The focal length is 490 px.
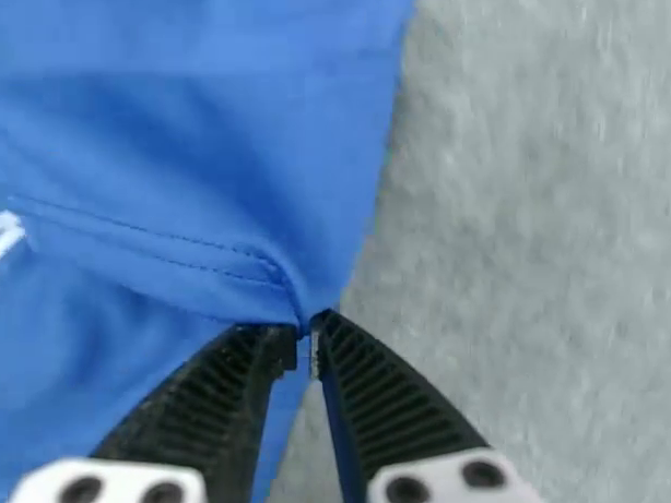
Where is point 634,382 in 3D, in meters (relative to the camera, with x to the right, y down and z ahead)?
(0.151, 0.066, 0.254)

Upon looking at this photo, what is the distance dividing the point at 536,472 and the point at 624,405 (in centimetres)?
5.8

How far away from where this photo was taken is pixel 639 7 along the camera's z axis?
0.233m

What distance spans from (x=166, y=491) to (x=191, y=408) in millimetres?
21

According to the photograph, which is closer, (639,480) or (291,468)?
(291,468)

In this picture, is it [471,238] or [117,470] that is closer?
[117,470]

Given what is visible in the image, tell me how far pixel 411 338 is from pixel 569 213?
96 mm

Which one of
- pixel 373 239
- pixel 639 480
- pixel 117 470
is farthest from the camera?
pixel 639 480

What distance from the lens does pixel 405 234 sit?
0.710 ft

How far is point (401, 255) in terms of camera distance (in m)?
0.217

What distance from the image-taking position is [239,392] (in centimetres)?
10.0

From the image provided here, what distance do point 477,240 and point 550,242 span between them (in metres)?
0.038

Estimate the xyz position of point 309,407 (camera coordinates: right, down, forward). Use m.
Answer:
(-0.011, 0.065, 0.209)

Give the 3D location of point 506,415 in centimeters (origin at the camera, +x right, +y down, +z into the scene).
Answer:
(8.1, 7.8, 23.8)

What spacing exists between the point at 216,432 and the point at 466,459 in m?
0.043

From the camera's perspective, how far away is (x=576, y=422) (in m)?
0.248

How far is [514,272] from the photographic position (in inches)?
9.10

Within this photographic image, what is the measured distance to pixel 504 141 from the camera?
0.733 ft

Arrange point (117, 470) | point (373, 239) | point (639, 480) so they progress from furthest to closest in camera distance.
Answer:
point (639, 480), point (373, 239), point (117, 470)

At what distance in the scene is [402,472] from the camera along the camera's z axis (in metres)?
0.076

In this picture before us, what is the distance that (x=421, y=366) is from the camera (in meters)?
0.225

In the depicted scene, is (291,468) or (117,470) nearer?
(117,470)

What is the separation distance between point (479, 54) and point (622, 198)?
10.0cm
